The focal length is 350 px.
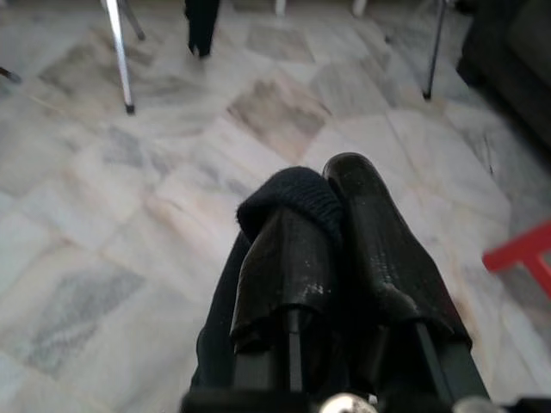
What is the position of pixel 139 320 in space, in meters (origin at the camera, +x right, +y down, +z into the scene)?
(-0.293, 0.250, 0.731)

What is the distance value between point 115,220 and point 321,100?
2.568ft

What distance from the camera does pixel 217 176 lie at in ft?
3.169

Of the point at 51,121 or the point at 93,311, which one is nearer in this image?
the point at 93,311

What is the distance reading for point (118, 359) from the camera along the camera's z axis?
68.7 centimetres

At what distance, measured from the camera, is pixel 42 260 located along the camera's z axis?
780 mm

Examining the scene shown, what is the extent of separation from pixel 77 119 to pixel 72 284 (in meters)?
0.524

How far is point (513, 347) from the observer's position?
0.817 m

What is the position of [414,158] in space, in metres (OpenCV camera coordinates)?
(0.438, -0.140, 1.106)

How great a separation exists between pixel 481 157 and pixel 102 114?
1.221 meters

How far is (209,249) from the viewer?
846 mm

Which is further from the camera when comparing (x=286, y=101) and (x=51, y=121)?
(x=286, y=101)

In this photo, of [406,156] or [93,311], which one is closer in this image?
[93,311]

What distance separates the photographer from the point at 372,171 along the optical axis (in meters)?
0.089

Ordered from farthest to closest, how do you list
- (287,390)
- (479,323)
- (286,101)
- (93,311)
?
(286,101), (479,323), (93,311), (287,390)

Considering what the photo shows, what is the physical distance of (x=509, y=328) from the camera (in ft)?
2.756

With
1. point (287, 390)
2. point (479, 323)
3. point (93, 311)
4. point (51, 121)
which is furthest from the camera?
point (51, 121)

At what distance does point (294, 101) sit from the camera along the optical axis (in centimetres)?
119.9

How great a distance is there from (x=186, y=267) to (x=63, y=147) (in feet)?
1.662

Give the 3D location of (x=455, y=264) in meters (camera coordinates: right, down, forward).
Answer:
(0.468, 0.163, 0.906)

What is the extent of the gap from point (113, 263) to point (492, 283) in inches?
37.02

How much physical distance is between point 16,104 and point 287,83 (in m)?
0.856

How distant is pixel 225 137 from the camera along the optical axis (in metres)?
1.055
